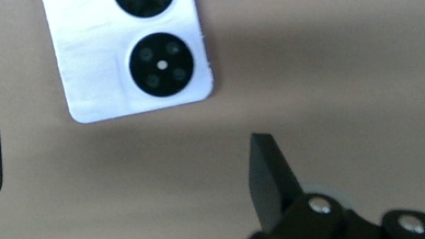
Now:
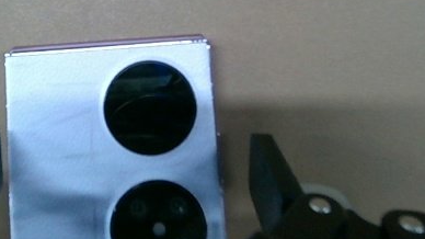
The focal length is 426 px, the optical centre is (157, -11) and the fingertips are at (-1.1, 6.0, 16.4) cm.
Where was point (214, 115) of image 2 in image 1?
out of view
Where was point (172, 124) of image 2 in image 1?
out of view
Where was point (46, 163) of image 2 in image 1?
[78, 34]
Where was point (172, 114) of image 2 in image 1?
out of view
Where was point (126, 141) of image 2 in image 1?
[131, 10]
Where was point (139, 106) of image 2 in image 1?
out of view
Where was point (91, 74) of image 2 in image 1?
out of view
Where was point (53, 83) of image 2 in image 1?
out of view
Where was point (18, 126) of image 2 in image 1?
[54, 13]
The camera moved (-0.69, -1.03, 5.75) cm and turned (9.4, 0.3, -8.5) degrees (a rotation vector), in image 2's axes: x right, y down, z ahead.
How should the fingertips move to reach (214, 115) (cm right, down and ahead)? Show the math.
In image 1: out of view, so can't triangulate
Depth by eye ≈ 14.5 cm
Right of the camera = (x - centre x) × depth / focal length = (214 - 157) × 14.5 / 426 = 1.9 cm
Down from the camera = (y - centre y) × depth / focal length = (115 - (-11)) × 14.5 / 426 = 4.3 cm
From the fingertips = (right, down, depth) - fingertips = (1.9, 4.3, 14.5) - (-1.1, 6.0, 16.4) = (3.0, -1.7, -1.9) cm
Between the fingers? no
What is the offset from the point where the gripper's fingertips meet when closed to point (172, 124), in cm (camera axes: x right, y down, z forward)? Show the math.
In image 1: out of view, so can't triangulate
Depth by eye ≈ 14.5 cm
Right of the camera = (x - centre x) × depth / focal length = (172 - 157) × 14.5 / 426 = 0.5 cm
Down from the camera = (y - centre y) × depth / focal length = (124 - (-11)) × 14.5 / 426 = 4.6 cm
From the fingertips = (right, down, depth) - fingertips = (0.5, 4.6, 14.5) - (-1.1, 6.0, 16.4) = (1.6, -1.4, -1.9) cm
Between the fingers? maybe
